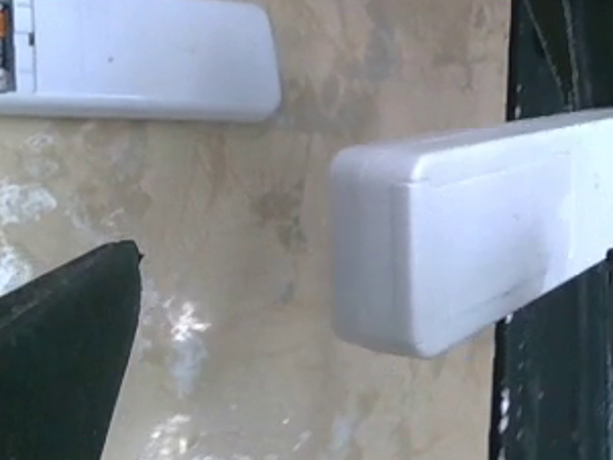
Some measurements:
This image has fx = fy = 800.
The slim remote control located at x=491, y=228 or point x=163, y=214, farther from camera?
point x=163, y=214
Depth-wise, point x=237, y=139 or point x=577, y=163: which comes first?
point x=577, y=163
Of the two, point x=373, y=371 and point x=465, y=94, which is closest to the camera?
point x=373, y=371
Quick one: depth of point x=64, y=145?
31.4 cm
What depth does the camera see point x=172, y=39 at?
32.5 cm
